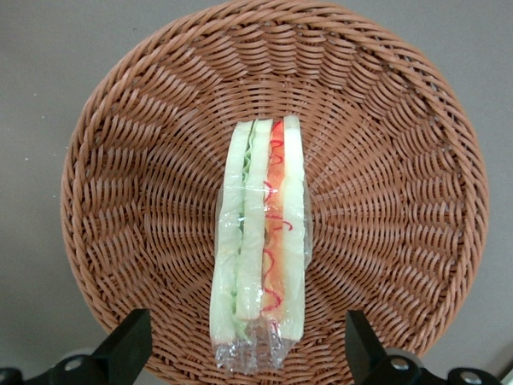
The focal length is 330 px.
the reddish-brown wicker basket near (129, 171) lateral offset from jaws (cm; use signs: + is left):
10
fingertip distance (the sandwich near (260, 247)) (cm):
4
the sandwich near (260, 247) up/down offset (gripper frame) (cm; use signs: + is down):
-3
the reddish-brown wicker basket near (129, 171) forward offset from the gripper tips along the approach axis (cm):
11
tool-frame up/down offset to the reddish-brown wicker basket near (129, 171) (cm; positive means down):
-7
